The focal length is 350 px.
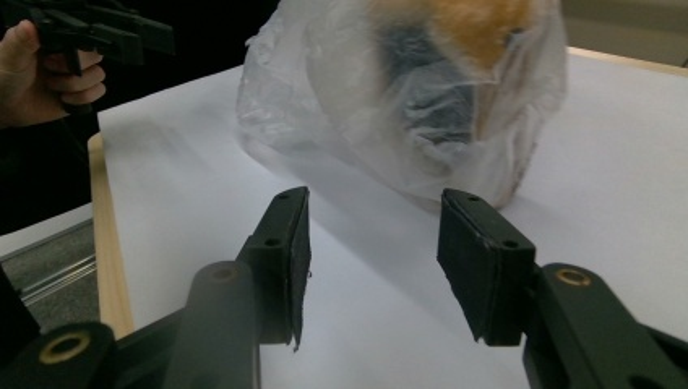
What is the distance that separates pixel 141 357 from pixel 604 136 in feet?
1.117

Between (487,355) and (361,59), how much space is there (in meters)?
0.165

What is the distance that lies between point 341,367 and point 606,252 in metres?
0.164

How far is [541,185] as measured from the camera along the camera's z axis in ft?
0.823

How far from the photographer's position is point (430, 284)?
0.200 m

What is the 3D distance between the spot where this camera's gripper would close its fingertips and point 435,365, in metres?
0.098

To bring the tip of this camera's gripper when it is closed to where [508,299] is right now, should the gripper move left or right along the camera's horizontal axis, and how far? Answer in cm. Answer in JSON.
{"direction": "right", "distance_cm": 2.5}

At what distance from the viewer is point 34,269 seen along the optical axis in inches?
49.94

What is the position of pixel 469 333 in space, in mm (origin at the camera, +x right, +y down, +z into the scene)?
(63, 69, 175)

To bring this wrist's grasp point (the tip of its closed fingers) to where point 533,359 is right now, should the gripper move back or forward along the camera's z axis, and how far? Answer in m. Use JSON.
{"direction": "back", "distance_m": 0.045}

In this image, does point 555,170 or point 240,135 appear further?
point 240,135

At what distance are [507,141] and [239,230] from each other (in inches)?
7.32

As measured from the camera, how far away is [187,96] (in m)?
0.474

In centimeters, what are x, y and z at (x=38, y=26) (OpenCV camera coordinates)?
(-25.7, -14.1, 29.5)

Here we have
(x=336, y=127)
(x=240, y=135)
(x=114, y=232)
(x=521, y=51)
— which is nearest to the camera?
(x=521, y=51)

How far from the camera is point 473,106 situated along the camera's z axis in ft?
0.577

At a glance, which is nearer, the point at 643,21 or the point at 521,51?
the point at 521,51

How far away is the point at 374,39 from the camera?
192 millimetres

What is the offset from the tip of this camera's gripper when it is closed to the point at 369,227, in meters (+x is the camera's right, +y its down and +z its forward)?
(0.009, 0.016, 0.128)

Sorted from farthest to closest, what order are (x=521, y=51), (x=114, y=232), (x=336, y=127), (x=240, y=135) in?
(x=240, y=135)
(x=114, y=232)
(x=336, y=127)
(x=521, y=51)

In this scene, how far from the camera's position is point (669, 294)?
0.586 feet

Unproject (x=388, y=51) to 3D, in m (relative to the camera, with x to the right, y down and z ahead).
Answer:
(0.024, -0.077, 0.190)

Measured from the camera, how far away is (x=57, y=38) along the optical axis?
0.302 meters

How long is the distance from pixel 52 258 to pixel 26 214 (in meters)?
0.184

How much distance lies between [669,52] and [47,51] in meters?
1.585

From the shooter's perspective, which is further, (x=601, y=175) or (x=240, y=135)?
(x=240, y=135)

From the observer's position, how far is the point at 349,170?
11.55 inches
